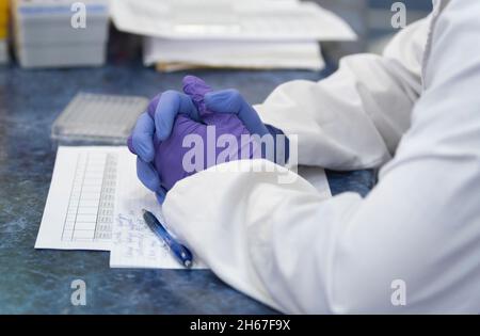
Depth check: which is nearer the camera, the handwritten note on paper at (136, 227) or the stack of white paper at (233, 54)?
the handwritten note on paper
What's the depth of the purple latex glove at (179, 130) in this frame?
136.7 centimeters
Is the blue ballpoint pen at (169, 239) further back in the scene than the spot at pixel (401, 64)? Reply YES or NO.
NO
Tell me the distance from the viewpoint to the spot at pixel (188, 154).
134.8 centimeters
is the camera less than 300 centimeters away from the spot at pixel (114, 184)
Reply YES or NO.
YES
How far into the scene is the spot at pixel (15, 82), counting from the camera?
180.1 centimeters
